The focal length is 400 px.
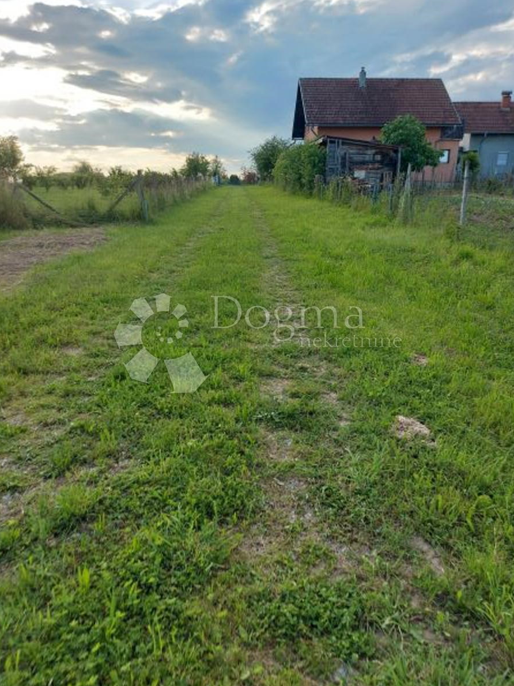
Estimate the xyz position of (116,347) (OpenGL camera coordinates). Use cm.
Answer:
(-131, -4, -371)

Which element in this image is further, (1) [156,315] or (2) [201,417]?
(1) [156,315]

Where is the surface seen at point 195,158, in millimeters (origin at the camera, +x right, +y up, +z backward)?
(-6763, 20135, -43444)

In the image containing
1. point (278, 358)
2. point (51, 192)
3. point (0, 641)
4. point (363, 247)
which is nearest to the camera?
point (0, 641)

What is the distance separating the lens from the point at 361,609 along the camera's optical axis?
1503 mm

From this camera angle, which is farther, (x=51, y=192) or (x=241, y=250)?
(x=51, y=192)

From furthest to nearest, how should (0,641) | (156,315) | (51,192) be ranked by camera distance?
1. (51,192)
2. (156,315)
3. (0,641)

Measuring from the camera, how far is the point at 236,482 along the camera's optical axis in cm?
211

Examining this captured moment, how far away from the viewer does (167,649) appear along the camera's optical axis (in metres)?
1.35

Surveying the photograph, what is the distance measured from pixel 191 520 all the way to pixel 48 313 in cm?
340

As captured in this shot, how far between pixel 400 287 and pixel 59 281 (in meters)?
4.64

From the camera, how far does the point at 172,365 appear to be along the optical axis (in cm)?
333

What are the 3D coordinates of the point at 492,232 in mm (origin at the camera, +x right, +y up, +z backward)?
(4409, 2063, -7444)

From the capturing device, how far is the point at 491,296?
4.62 meters

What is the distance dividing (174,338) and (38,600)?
2.58 metres

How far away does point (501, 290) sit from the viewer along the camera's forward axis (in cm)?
479

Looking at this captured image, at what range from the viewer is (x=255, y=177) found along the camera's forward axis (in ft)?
163

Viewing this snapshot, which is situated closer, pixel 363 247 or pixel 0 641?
pixel 0 641

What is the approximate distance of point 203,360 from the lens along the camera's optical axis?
3411mm

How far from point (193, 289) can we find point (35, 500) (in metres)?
3.62

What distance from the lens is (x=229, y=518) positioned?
6.23 feet

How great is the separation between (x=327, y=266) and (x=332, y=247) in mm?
1241

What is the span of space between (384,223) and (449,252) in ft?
10.3
